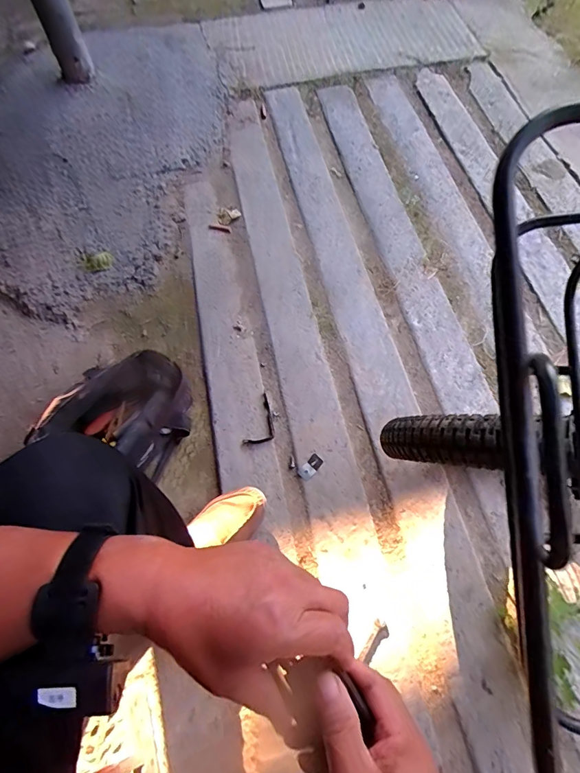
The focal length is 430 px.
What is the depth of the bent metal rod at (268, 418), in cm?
87.7
